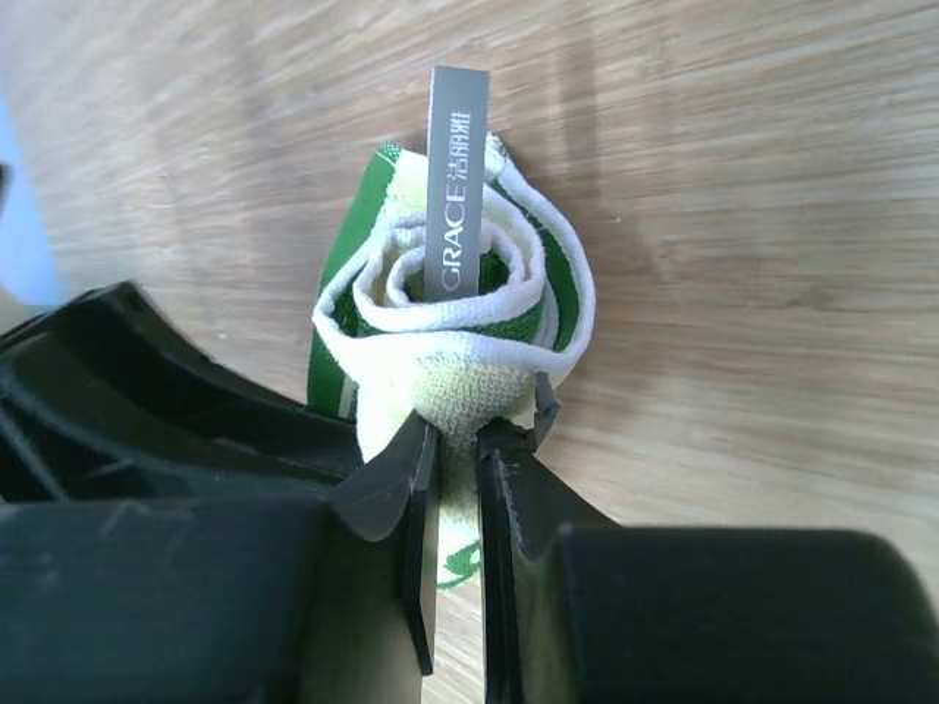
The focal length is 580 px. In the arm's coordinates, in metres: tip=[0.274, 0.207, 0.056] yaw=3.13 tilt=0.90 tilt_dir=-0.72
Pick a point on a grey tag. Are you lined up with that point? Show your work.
Grey tag: pixel (458, 88)
Where the gripper would land if it went straight down: (563, 373)
Error right in the image ≈ -0.002 m
Error up in the image ≈ 0.079 m
Image right, in the arm's axes = (cos(yaw), sin(yaw)) = (cos(3.13), sin(3.13)) = (-1.000, 0.012)
Image up, in the arm's axes = (-sin(yaw), cos(yaw)) = (-0.012, -1.000)
Move = error right × image right + error up × image up = -0.002 × (-1.000, 0.012) + 0.079 × (-0.012, -1.000) = (0.001, -0.079) m
Goal = tip + move = (0.274, 0.207) + (0.001, -0.079) = (0.275, 0.128) m
Length of the move = √(0.001² + (-0.079)²) = 0.079 m
Lined up (within 0.02 m)? 0.079 ≥ 0.02, so no
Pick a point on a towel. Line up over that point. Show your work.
Towel: pixel (458, 363)
Where the gripper would land if it went straight down: (563, 373)
Error right in the image ≈ 0.017 m, after correcting for the viewing angle (in raw pixels, the point is left of the landing spot)
Error up in the image ≈ 0.025 m
Image right, in the arm's axes = (cos(yaw), sin(yaw)) = (cos(3.13), sin(3.13)) = (-1.000, 0.012)
Image up, in the arm's axes = (-sin(yaw), cos(yaw)) = (-0.012, -1.000)
Move = error right × image right + error up × image up = 0.017 × (-1.000, 0.012) + 0.025 × (-0.012, -1.000) = (-0.017, -0.025) m
Goal = tip + move = (0.274, 0.207) + (-0.017, -0.025) = (0.257, 0.182) m
Length of the move = √((-0.017)² + (-0.025)²) = 0.030 m
Lined up to begin with (within 0.02 m)? 0.030 ≥ 0.02, so no
